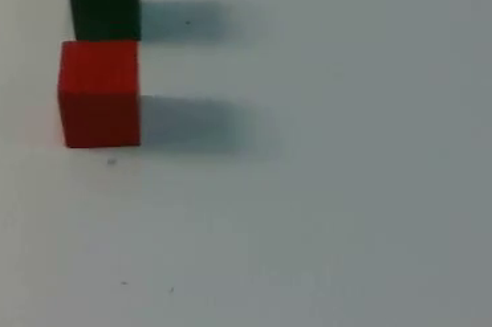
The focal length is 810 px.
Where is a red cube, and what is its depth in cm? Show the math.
Pixel: (98, 73)
Edges: (99, 41), (99, 146)
Size in the image = 146 - 41 = 105 px
Physical size: about 6.8 cm
Depth = focal length * physical size / size in the image = 810 * 6.8 / 105 = 52.5 cm
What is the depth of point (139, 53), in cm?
59.7
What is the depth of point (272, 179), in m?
0.51
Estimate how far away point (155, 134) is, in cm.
54.3
